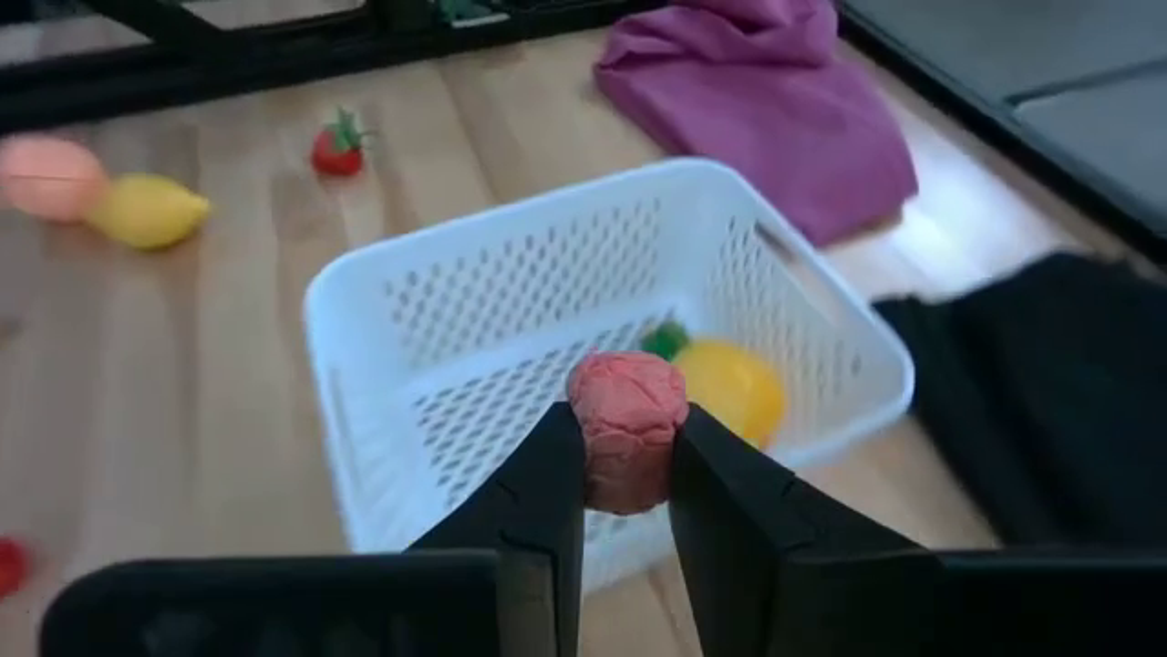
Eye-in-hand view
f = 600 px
Tell me if the small pink-red berry would slide into a 0.03 m opening without touching the sides. (yes/no)
Yes.
How long is the small pink-red berry from one end to the other? Tell me briefly.
Probably 0.028 m.
